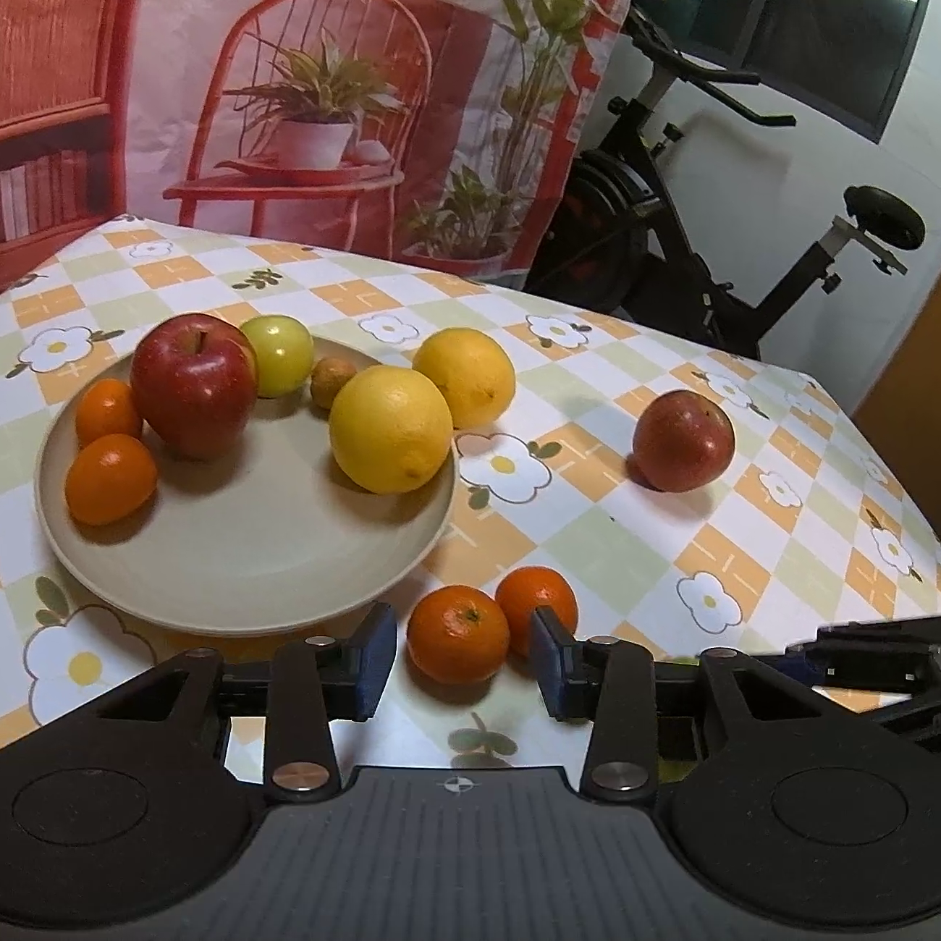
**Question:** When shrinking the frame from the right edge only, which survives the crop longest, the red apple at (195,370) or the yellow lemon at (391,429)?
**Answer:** the red apple

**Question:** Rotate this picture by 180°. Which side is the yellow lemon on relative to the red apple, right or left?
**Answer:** left

